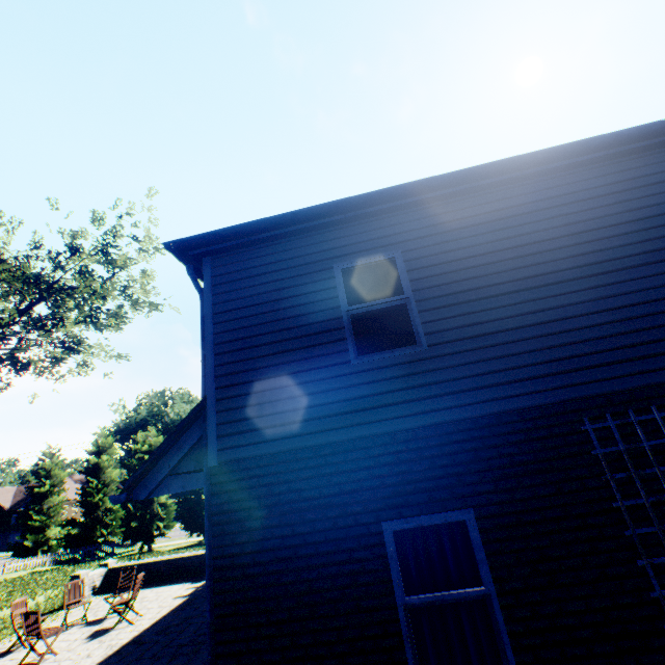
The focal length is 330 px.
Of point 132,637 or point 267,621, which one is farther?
point 132,637

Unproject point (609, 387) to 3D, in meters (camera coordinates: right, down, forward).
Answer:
(3.29, 0.65, 3.95)

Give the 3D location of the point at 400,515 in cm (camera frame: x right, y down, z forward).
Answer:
(79, 212, 384)

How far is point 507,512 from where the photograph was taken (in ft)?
12.1

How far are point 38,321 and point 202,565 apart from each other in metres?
14.9

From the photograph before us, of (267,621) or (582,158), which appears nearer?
(267,621)

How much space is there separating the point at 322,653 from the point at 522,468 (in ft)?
9.68

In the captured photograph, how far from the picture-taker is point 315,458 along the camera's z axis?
13.8 ft

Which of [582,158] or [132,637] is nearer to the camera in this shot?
[582,158]

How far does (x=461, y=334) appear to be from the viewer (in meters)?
4.43

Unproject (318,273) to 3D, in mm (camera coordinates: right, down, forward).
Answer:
(-214, -897, 5082)

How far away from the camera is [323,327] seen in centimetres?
477

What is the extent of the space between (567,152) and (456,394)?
375 cm

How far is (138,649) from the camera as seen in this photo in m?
7.69

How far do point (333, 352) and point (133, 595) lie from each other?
417 inches

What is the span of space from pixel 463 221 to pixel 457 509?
12.8 ft

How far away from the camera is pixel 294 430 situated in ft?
14.3

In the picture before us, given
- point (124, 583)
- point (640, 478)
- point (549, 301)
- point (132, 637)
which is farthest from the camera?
point (124, 583)

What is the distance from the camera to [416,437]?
409 centimetres

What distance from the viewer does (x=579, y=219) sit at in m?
4.71

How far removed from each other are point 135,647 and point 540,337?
11.0 meters

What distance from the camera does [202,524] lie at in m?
29.9

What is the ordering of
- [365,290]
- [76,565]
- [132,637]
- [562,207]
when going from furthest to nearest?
[76,565], [132,637], [365,290], [562,207]
